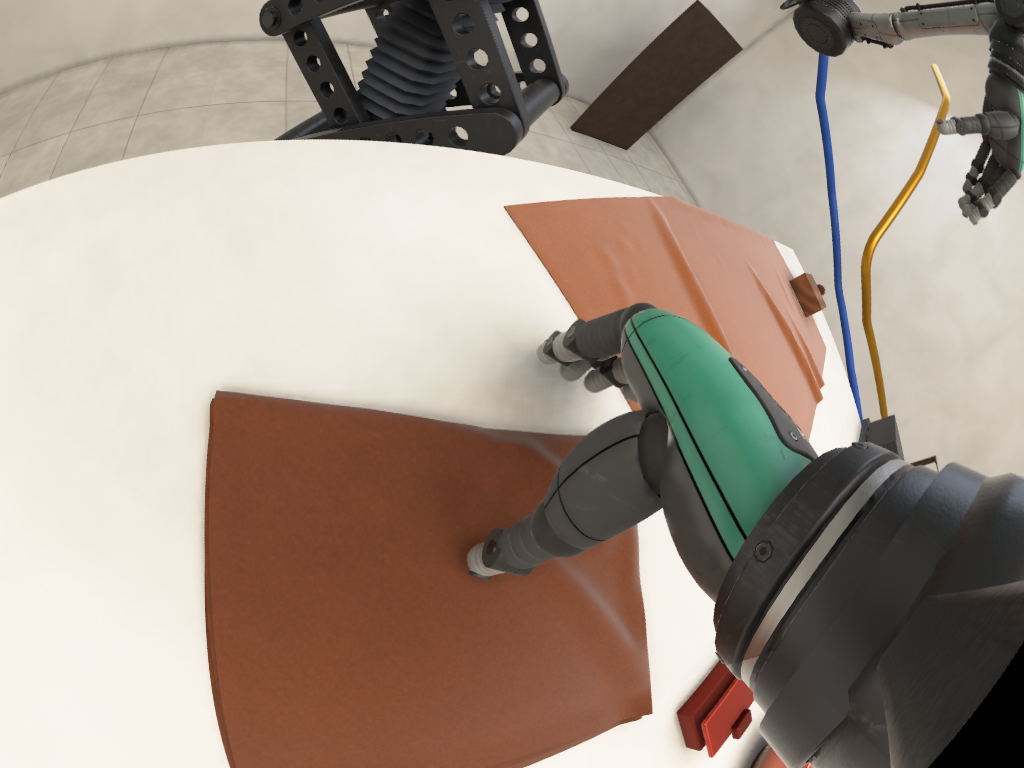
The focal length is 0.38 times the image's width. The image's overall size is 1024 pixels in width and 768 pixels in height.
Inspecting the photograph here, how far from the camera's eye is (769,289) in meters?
0.588

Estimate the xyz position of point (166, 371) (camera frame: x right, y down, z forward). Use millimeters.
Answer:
(-157, -6, 130)

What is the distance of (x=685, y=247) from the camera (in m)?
0.426

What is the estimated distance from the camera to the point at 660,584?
0.238m

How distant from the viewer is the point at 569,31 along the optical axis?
5.308ft

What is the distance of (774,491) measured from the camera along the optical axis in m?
0.064

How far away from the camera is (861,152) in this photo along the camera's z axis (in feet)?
4.897

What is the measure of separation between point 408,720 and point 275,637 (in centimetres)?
7.2

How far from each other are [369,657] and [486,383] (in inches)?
6.06

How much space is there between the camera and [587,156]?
6.338ft

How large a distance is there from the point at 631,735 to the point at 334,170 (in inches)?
16.77

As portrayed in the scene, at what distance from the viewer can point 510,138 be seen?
13.69 inches

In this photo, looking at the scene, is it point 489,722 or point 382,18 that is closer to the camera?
point 489,722

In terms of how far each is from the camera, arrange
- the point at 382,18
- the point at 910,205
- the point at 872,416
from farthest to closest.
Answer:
the point at 872,416 → the point at 910,205 → the point at 382,18

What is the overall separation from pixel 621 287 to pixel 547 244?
0.076 m

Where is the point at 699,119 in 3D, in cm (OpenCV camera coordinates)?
(147.3, -207.8, 235.7)

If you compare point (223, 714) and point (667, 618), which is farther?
point (667, 618)

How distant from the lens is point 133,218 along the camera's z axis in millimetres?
131

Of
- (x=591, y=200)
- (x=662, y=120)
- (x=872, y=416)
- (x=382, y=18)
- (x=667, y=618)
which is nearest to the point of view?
(x=667, y=618)

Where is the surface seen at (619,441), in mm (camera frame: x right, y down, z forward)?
(27, 15, 97)

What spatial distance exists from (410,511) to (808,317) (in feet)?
3.116

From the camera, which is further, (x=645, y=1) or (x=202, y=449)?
(x=645, y=1)

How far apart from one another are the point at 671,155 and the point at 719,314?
120.38 inches
